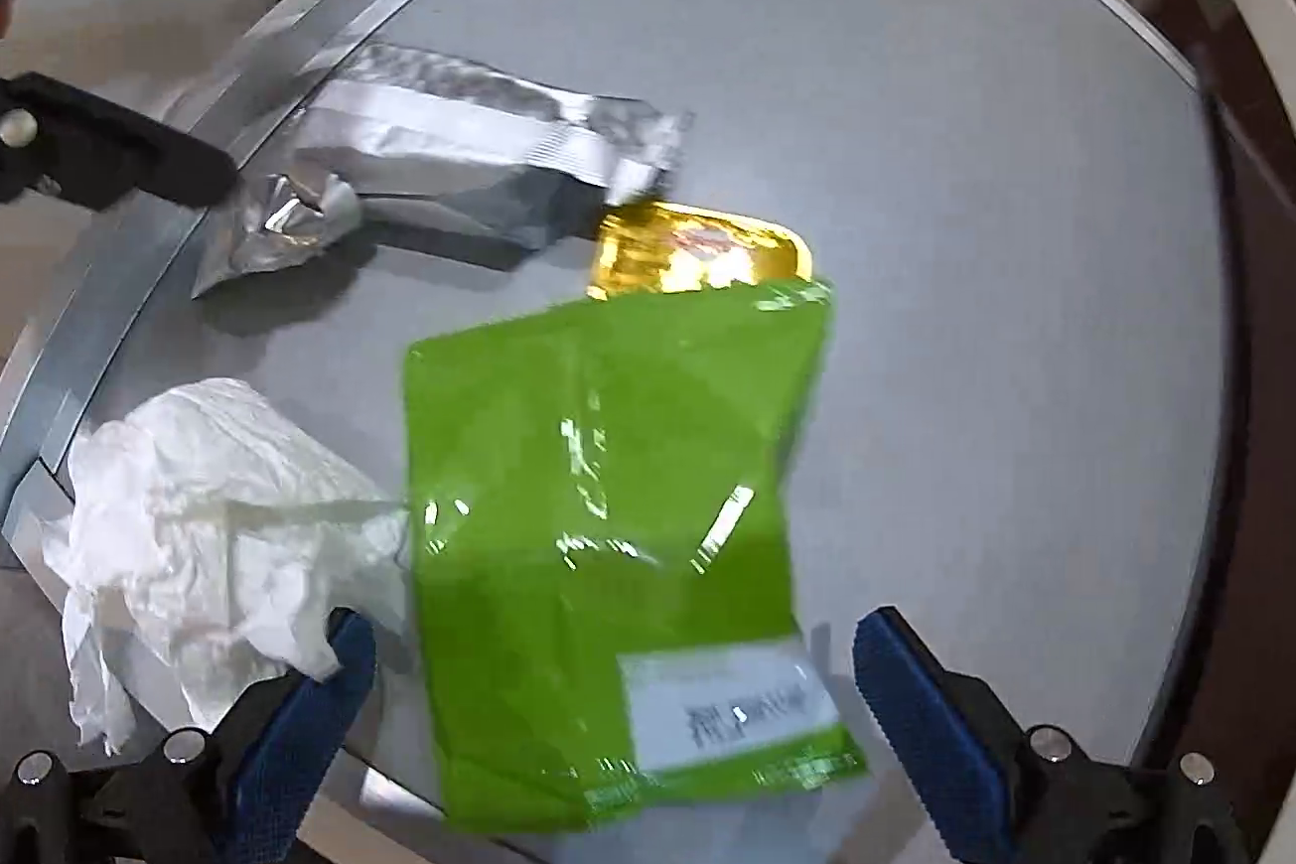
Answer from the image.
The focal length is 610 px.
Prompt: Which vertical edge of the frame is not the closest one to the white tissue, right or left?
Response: Right

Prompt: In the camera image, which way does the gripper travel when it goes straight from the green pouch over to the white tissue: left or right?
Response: Left

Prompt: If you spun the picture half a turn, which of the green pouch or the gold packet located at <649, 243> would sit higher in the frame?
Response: The green pouch

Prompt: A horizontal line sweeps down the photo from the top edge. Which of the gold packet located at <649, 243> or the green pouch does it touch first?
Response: The gold packet

